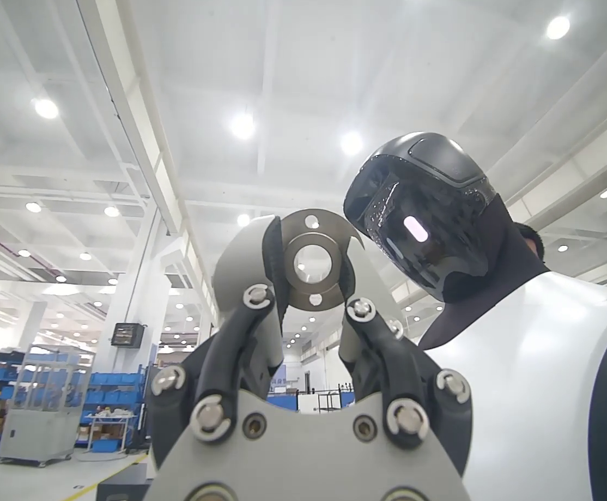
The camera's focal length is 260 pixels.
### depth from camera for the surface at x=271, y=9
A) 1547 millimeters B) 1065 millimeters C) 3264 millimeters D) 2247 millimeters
C

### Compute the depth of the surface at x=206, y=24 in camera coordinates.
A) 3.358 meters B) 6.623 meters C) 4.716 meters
A

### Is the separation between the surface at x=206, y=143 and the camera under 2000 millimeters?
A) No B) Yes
A

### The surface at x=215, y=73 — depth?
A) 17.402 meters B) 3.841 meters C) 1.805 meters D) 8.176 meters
B

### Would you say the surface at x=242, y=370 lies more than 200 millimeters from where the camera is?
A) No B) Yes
A

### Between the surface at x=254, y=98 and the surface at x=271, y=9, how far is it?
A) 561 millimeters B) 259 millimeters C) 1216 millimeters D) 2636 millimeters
C

